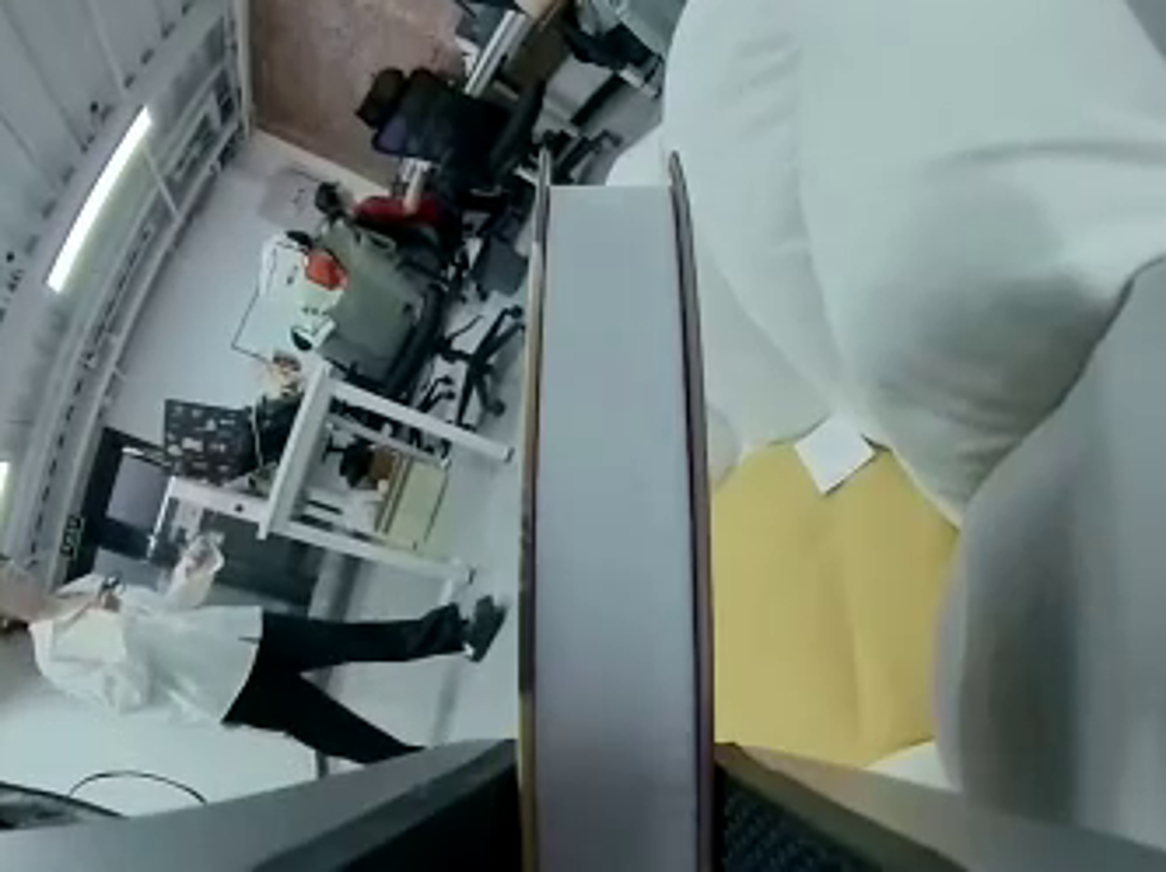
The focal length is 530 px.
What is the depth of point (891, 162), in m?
0.18
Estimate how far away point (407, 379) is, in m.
2.20
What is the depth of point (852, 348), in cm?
27.5
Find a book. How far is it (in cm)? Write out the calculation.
Position in the image: (614, 474)
Edge pixels: (519, 710), (702, 710)
Size in pixels = 702 - 519 = 183 px
Real size ≈ 3.1 cm
Distance from the camera = focal length · real size / size in pixels = 530 · 3.1 / 183 = 9.0 cm
